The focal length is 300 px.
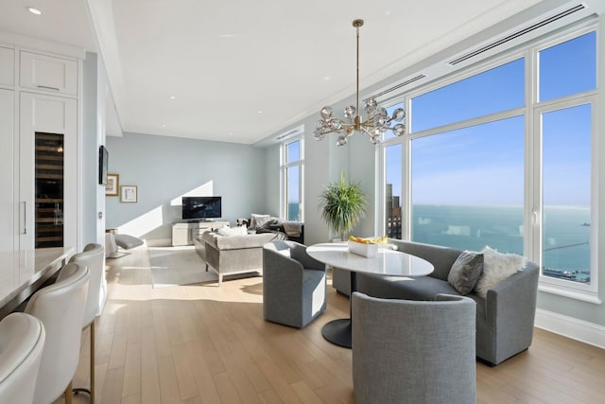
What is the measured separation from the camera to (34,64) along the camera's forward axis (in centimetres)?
293

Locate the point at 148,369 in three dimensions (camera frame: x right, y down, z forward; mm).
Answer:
(-1144, 1246, 2268)

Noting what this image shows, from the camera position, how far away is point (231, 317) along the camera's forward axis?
10.6ft

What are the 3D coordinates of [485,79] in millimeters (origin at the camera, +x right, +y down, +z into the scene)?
(2262, -1508, 3766)

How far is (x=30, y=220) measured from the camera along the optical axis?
116 inches

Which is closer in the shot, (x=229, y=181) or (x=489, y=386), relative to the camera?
(x=489, y=386)

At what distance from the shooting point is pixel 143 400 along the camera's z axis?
6.28 feet

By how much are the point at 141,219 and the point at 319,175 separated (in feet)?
16.9

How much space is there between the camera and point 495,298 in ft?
7.45

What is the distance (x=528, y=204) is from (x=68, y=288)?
12.9ft

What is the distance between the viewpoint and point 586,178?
285 cm

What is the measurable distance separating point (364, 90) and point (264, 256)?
124 inches

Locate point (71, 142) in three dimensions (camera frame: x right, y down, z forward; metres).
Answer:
(-2.36, -0.61, 3.11)

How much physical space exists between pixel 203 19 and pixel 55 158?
205 cm

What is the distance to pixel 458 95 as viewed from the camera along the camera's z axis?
4.07 metres

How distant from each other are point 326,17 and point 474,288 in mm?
2919

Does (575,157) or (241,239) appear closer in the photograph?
(575,157)

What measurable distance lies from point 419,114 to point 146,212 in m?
7.09

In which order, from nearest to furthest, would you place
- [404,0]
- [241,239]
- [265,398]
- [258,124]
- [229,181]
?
[265,398]
[404,0]
[241,239]
[258,124]
[229,181]

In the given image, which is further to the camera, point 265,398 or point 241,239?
point 241,239

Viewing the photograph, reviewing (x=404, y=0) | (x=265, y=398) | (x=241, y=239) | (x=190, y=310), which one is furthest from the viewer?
(x=241, y=239)

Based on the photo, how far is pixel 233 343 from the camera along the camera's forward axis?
105 inches

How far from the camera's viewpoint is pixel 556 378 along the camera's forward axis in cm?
217
